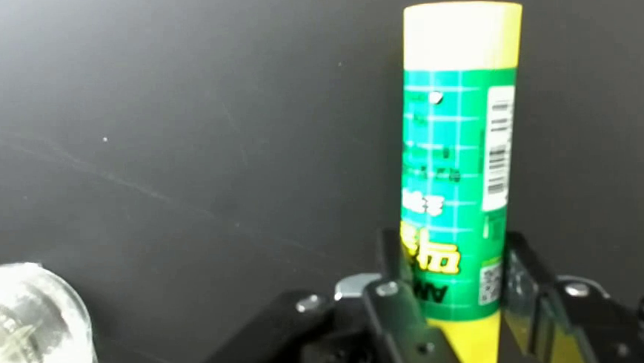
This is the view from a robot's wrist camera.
delta depth pixel (368, 212) vs pixel (382, 297)? (in inches) Number only. 2.6
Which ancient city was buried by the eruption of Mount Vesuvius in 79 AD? Pompeii was buried by that eruption, along with nearby towns such as Herculaneum.
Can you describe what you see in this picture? I see a green and yellow tube between the dark fingers of my gripper, above a dark surface, with part of a clear, round container at the left edge.
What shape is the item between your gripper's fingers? A long cylinder
Which of these is closer to the viewer: pixel (233, 316) or the small round glue stick at pixel (456, 165)? small round glue stick at pixel (456, 165)
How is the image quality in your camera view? The picture is a bit soft, and the brightest areas look washed out.
